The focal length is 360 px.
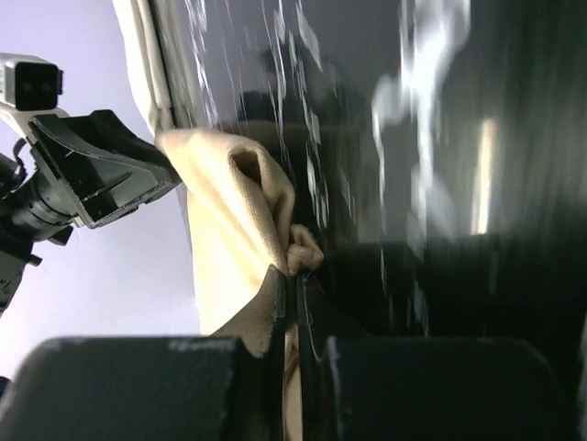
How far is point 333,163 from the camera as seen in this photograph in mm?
111

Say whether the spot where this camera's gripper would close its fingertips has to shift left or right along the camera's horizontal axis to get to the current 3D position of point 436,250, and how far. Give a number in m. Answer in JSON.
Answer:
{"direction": "right", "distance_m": 0.032}

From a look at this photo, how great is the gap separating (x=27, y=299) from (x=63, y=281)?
0.077m

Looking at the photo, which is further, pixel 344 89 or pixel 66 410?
pixel 344 89

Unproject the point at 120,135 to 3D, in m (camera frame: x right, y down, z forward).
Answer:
(-0.168, -0.085, 0.340)

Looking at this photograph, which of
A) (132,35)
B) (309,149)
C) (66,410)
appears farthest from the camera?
(132,35)

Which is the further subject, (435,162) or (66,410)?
(435,162)

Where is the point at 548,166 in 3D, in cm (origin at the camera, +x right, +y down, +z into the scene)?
(3.7, -0.8, 5.2)

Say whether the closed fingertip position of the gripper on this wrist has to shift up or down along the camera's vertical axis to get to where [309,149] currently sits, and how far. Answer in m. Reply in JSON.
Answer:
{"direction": "up", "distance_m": 0.045}

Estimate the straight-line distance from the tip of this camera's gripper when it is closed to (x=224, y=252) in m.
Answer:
0.062

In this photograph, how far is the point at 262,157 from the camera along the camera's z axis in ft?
0.449

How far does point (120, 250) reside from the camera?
0.795m

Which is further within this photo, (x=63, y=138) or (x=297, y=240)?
(x=63, y=138)

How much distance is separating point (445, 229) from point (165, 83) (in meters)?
0.451

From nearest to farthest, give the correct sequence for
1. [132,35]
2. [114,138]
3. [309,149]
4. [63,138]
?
1. [309,149]
2. [63,138]
3. [114,138]
4. [132,35]

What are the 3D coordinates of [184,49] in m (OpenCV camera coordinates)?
(-0.091, -0.142, 0.288)

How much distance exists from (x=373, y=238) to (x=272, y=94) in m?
0.076

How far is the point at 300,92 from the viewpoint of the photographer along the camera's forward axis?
0.394 feet

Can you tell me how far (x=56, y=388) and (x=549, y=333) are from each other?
2.70 inches

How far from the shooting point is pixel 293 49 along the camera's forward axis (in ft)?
0.383

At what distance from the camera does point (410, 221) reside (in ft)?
0.277

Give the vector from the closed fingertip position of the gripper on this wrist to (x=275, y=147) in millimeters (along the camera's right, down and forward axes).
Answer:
(-8, -52, 5)

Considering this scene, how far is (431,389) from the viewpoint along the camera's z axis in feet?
0.102

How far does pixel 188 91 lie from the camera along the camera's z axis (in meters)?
0.319

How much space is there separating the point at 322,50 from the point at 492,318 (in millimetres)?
81

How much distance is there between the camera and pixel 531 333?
0.062 m

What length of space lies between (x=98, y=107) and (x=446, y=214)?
78.0 centimetres
